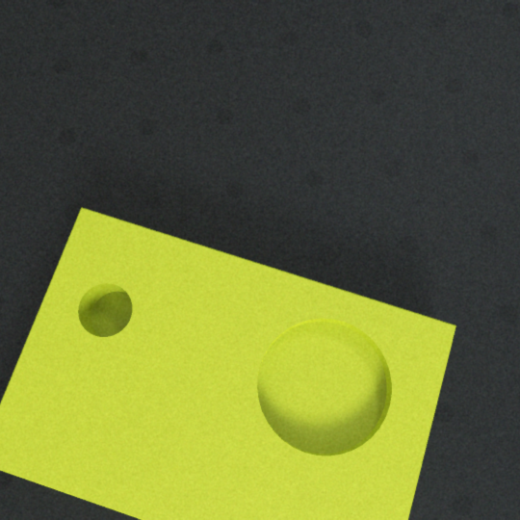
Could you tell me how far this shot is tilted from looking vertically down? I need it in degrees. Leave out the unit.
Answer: 13
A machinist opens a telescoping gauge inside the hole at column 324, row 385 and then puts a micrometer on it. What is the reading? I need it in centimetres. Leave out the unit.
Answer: 5.2
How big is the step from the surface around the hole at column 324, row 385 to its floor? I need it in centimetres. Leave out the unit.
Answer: 1.0
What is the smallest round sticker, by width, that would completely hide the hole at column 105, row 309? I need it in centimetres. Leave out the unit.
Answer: 2.2
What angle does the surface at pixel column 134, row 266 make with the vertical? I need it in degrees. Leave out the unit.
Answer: 90
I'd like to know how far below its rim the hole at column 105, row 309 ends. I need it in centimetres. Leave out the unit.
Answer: 1.8
